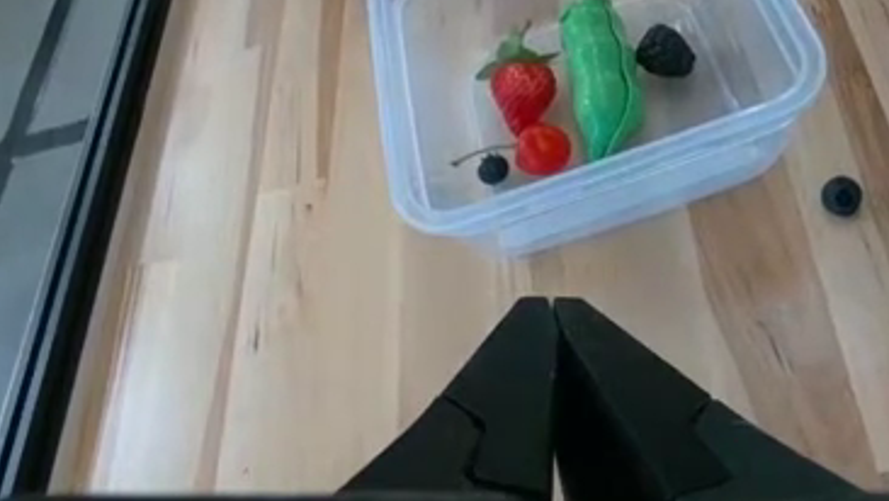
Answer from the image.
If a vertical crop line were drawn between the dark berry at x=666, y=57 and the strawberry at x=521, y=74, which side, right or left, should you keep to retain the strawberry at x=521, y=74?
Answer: Left
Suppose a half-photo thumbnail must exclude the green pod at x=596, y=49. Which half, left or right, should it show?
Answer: Left
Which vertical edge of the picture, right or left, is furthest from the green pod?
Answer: Left
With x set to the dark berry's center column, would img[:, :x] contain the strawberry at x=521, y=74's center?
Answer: Yes
